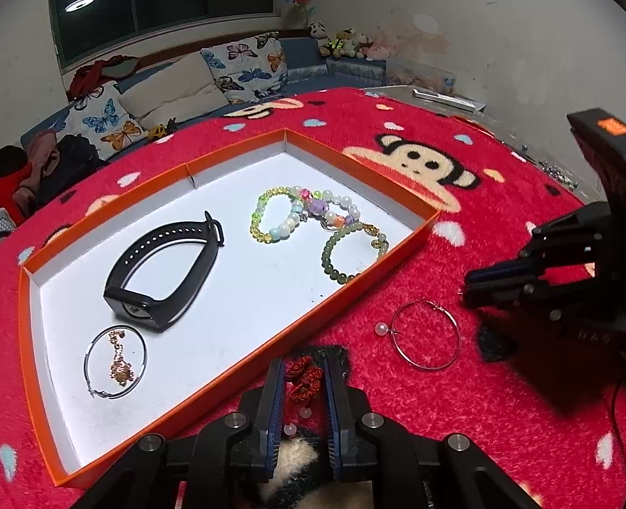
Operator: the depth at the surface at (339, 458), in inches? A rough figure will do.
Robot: About 2 inches.
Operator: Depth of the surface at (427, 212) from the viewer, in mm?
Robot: About 211 millimetres.
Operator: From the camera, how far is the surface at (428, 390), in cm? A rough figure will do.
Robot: About 14 centimetres.
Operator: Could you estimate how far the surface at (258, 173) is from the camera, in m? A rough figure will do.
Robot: About 0.28 metres.
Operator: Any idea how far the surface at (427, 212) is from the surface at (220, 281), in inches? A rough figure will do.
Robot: About 6 inches.
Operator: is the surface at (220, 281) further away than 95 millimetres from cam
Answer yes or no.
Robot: Yes.
